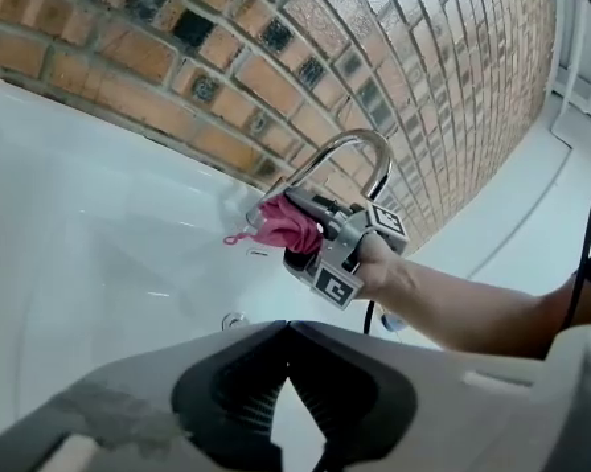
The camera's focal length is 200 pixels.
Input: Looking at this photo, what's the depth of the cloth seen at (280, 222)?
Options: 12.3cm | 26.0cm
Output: 26.0cm
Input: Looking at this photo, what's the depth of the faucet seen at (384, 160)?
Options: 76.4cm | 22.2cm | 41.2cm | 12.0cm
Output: 22.2cm
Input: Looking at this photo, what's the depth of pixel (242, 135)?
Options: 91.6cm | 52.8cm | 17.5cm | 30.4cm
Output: 30.4cm
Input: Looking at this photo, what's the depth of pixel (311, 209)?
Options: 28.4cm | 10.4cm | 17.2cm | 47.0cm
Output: 28.4cm
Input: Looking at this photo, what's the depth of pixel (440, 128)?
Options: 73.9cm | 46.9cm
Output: 46.9cm
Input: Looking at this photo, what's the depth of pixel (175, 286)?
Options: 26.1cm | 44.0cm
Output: 26.1cm
